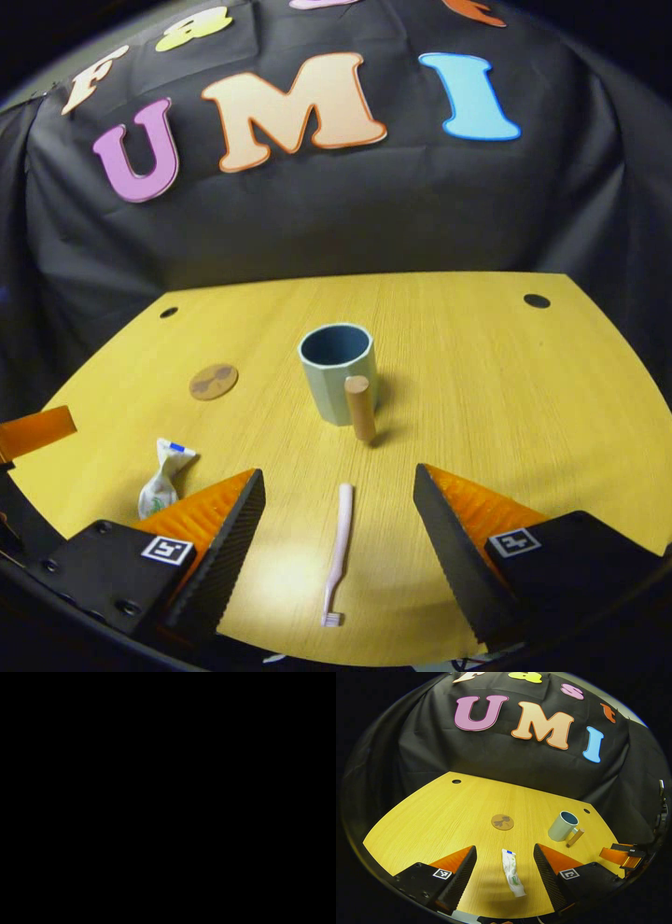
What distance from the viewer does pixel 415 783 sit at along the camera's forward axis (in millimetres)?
630

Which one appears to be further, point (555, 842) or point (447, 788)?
point (447, 788)

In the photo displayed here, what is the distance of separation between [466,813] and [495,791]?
0.823 feet

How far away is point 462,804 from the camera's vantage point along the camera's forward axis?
44.5cm

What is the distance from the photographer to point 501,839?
1.056 feet

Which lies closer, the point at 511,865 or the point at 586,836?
the point at 511,865

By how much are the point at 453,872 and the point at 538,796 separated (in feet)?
2.089

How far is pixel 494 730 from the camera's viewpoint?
531mm

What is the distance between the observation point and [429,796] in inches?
17.25

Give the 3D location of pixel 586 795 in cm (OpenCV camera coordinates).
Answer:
(63.2, -2.5, 69.3)

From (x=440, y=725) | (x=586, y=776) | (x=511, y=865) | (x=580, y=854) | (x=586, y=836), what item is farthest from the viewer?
(x=586, y=776)

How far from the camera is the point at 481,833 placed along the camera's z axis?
33.0 centimetres

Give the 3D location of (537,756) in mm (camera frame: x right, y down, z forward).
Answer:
(196, -286, 602)

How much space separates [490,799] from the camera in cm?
51.9

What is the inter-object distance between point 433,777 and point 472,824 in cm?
56.7

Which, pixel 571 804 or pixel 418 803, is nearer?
pixel 418 803

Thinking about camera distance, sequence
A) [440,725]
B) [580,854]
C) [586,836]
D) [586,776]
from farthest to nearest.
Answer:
[586,776] → [440,725] → [586,836] → [580,854]

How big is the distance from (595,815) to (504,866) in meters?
0.713

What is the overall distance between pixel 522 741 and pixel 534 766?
7.75 inches

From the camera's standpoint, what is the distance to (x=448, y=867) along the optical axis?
76mm

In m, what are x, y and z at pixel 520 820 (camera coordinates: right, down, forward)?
(0.064, 0.098, 0.419)

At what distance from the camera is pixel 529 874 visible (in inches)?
8.71

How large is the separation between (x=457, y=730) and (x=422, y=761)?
333 mm
